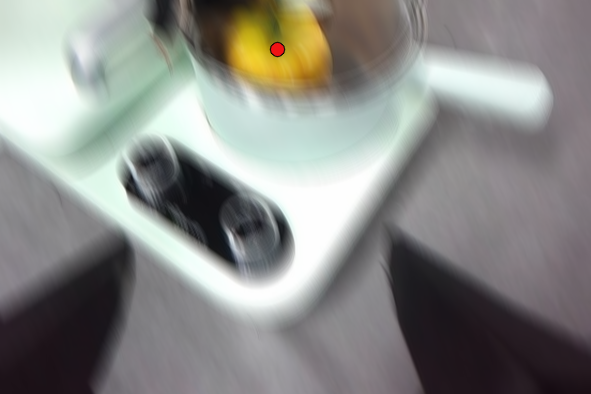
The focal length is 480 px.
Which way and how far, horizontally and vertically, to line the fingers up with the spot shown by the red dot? Slide 1.4 centimeters to the right and 0.4 centimeters up.
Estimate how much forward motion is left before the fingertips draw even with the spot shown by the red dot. Roughly 24.3 centimeters ahead of the tips.
